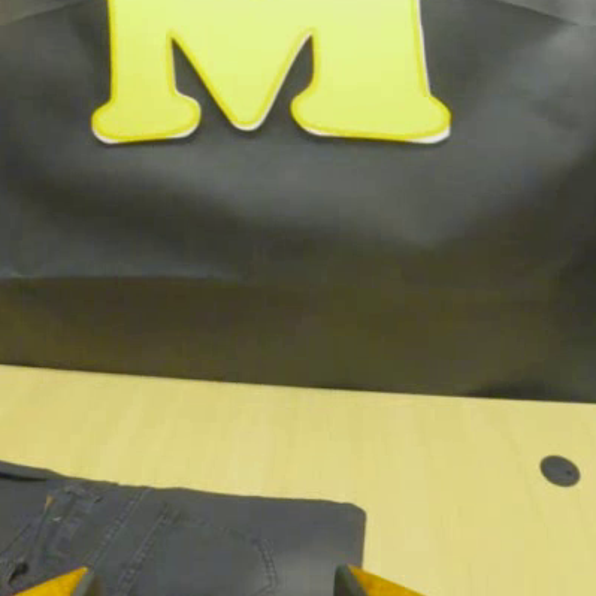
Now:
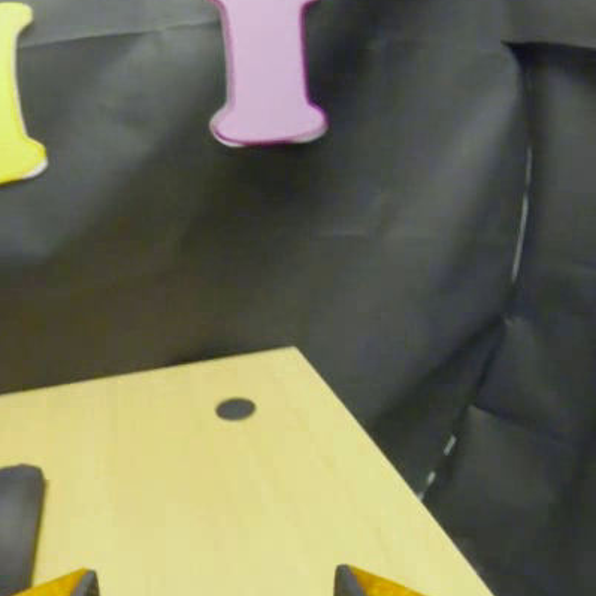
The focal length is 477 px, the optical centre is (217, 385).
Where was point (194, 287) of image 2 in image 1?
[554, 322]
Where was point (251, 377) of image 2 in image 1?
[575, 437]
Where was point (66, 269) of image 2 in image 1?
[437, 268]
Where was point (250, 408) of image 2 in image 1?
[574, 474]
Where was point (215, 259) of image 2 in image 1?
[585, 297]
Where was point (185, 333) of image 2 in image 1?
[521, 369]
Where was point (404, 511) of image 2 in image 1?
out of view
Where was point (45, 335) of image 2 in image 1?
[378, 337]
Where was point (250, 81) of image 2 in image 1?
out of view
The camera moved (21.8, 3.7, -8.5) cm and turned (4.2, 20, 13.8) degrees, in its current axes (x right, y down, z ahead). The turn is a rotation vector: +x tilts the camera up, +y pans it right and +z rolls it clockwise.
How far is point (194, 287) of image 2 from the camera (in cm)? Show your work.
In image 1: (554, 322)
Lens distortion: too large to triangulate
Depth ≈ 64.5 cm
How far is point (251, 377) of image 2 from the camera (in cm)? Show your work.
In image 1: (575, 437)
Lens distortion: too large to triangulate
Depth ≈ 68.7 cm
